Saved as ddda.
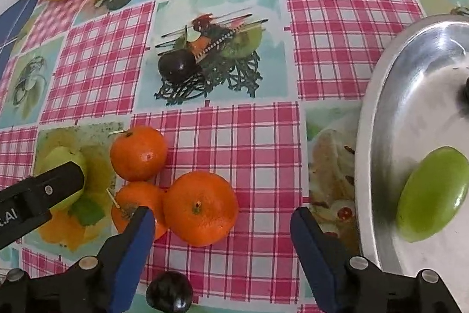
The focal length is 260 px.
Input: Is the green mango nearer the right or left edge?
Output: right
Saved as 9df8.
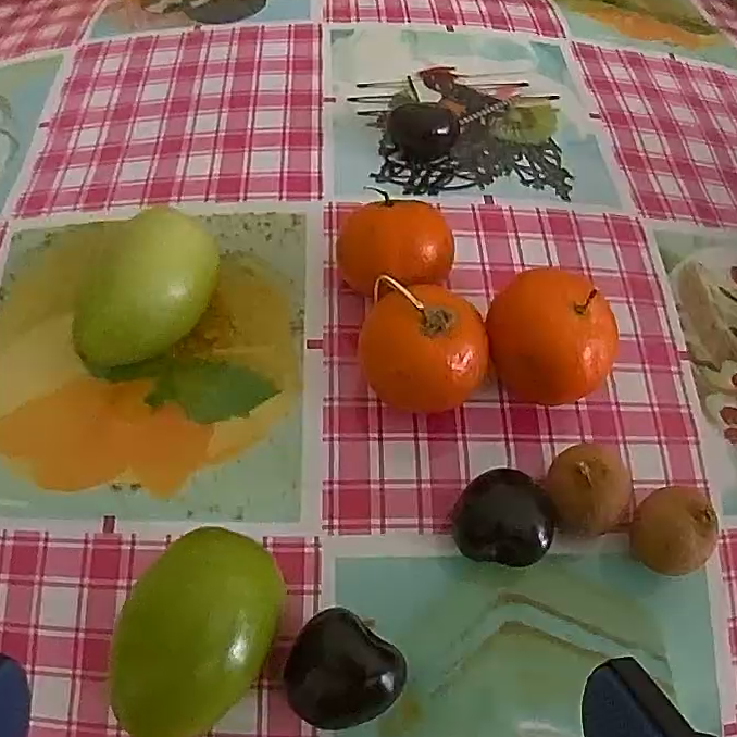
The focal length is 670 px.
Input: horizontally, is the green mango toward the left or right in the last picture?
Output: left
